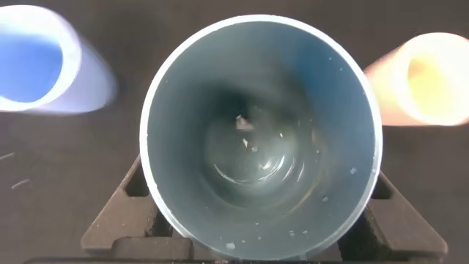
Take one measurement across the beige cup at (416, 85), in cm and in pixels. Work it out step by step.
Physical size ≈ 7.9 cm
Edge pixels: (416, 36), (416, 125)
Apparent size = 125 - 36 = 89 px
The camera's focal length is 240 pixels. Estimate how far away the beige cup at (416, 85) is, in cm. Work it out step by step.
Distance = focal length × physical size / apparent size = 240 × 7.9 / 89 = 21.3 cm
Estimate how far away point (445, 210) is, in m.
0.30
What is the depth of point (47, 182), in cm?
26.9
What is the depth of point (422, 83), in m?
0.24
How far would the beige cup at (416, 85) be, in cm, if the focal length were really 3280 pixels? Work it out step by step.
Distance = focal length × physical size / apparent size = 3280 × 7.9 / 89 = 291.1 cm
